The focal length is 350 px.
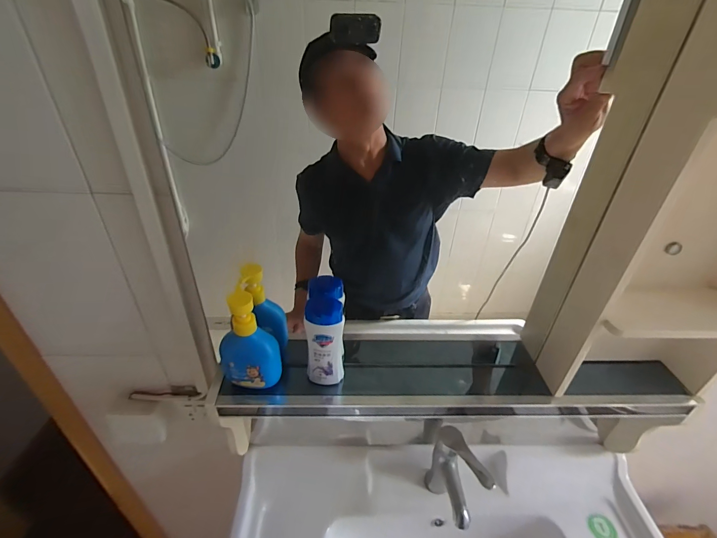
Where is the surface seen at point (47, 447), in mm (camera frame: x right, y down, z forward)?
(-1251, 718, 1422)

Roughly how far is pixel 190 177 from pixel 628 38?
63.99 inches

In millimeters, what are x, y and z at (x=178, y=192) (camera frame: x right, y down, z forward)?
(-841, -358, 1652)

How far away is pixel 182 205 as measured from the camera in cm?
171.1

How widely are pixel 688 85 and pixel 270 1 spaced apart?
144.5 cm

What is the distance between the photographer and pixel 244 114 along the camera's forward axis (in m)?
1.567

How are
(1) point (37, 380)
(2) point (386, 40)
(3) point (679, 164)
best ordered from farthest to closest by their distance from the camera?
(2) point (386, 40) > (1) point (37, 380) > (3) point (679, 164)

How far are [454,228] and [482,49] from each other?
31.75 inches

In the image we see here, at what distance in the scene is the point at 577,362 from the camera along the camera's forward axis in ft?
1.678

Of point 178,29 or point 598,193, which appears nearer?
point 598,193

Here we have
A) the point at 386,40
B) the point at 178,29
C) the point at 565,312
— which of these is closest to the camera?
the point at 565,312

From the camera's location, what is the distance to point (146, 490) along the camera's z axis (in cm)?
84.8

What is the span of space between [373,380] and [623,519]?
107.0 cm

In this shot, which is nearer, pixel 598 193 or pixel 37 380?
pixel 598 193

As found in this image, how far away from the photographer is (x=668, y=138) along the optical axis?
373mm

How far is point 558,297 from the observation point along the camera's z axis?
0.552 meters

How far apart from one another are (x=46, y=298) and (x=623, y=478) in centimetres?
150.7

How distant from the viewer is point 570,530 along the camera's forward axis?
67.8cm

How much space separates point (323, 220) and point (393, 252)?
233 millimetres

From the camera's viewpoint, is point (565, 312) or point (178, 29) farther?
point (178, 29)

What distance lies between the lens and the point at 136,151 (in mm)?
404

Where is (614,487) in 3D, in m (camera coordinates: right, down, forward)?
(0.526, 0.449, 0.727)

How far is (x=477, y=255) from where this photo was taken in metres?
2.045
